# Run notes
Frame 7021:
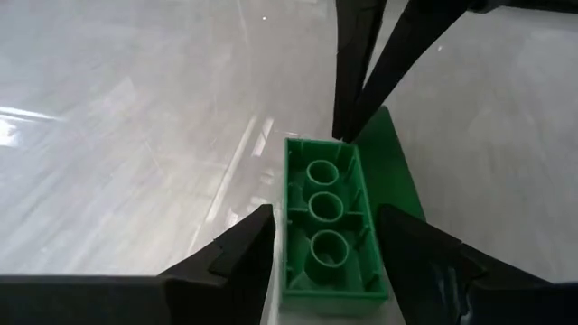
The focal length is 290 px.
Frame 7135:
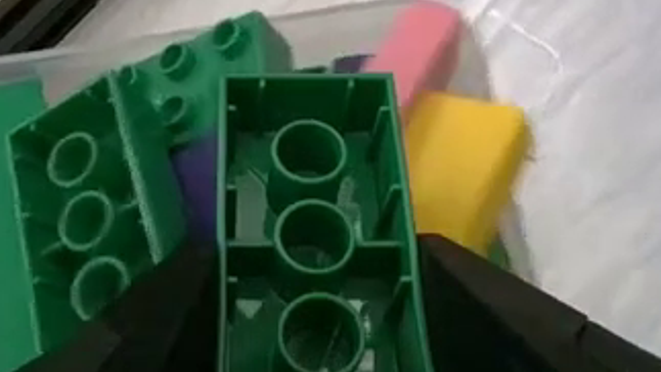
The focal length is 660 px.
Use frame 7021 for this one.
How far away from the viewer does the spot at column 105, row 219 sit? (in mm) 124 millimeters
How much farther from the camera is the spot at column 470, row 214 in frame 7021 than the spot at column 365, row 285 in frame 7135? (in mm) 25 millimeters
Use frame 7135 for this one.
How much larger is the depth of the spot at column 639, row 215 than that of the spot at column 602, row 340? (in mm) 157 millimeters
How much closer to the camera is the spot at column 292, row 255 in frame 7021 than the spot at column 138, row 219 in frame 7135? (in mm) 30 millimeters
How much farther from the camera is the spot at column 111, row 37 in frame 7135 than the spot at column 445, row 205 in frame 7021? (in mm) 108 millimeters
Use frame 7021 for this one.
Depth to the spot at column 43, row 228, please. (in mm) 119 millimeters
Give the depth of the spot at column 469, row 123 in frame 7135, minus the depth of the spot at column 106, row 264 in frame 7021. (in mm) 39 millimeters
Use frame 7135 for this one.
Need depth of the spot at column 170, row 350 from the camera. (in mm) 68 millimeters
